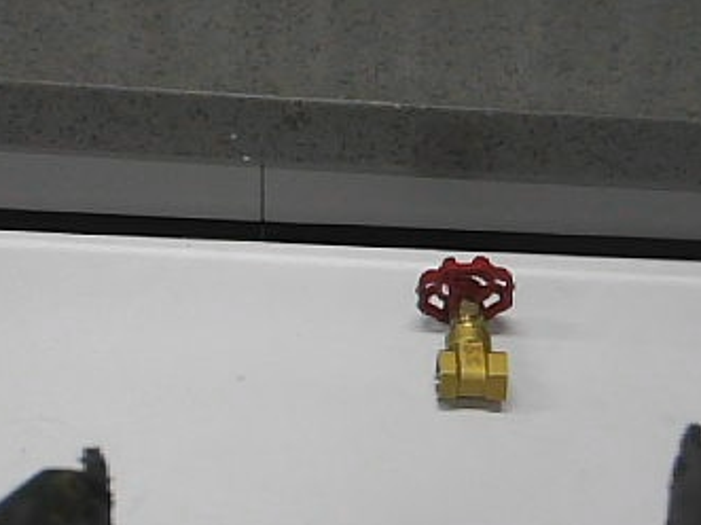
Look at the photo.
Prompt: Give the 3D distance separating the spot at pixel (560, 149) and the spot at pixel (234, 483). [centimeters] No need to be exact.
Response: 26

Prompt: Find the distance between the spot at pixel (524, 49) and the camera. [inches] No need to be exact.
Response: 25

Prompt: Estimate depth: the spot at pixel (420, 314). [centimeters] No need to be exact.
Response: 57

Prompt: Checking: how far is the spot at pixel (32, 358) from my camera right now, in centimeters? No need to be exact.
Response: 53

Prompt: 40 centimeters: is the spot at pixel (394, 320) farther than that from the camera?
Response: Yes.

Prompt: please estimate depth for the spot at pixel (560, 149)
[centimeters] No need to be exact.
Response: 57

